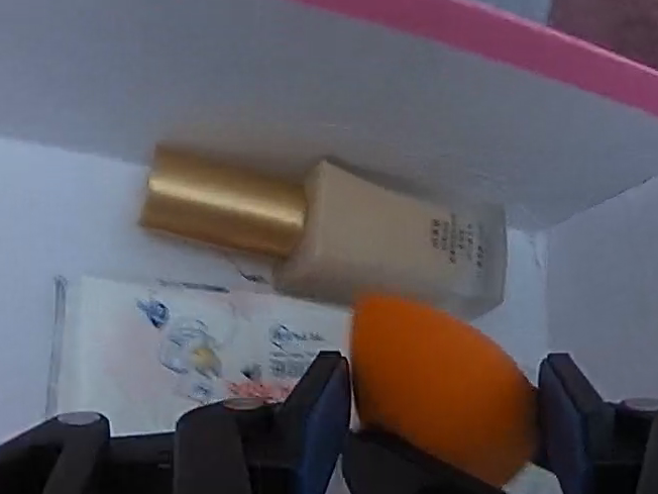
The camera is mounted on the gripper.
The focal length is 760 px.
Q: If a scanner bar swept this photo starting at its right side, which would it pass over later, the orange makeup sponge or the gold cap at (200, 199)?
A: the gold cap
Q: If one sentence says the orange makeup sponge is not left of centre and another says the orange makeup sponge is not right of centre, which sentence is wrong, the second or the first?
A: the second
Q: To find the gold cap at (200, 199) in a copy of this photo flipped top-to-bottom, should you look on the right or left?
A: left
